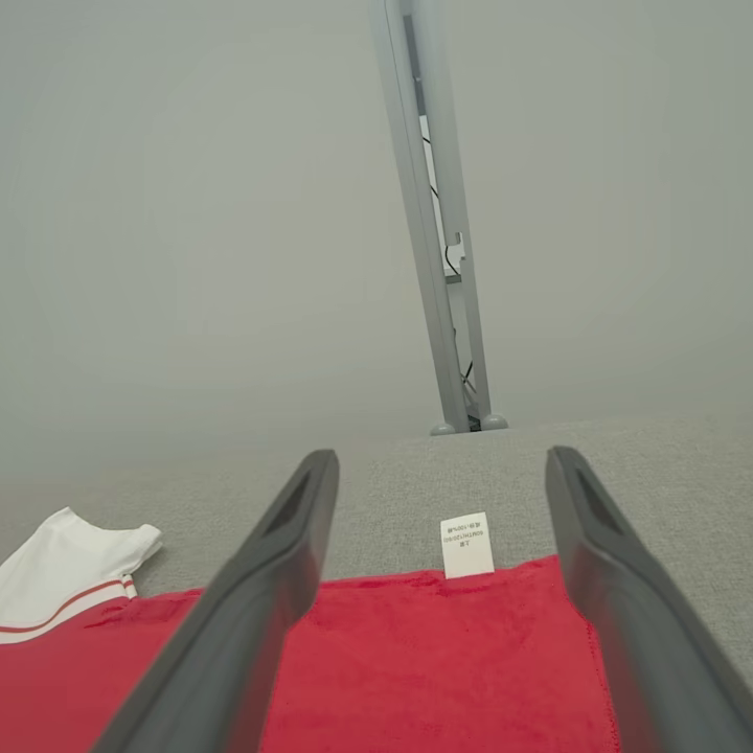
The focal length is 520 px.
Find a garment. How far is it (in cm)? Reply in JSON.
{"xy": [441, 665], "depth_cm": 22.7}
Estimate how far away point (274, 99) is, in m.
0.623
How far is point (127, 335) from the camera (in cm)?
74.5
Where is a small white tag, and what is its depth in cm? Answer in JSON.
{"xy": [464, 534], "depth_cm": 27.5}
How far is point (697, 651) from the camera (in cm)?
6.2
